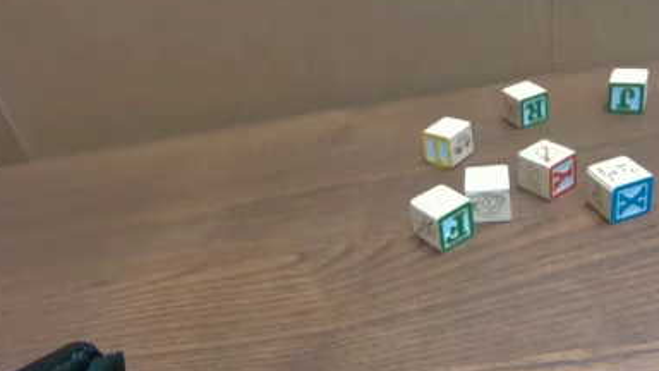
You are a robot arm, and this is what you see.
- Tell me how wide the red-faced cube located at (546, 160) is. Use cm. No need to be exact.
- approximately 4 cm
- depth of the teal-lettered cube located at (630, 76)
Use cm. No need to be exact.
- approximately 49 cm
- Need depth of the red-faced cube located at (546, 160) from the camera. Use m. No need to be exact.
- approximately 0.40 m
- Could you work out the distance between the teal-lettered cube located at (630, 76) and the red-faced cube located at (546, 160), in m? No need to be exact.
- approximately 0.16 m
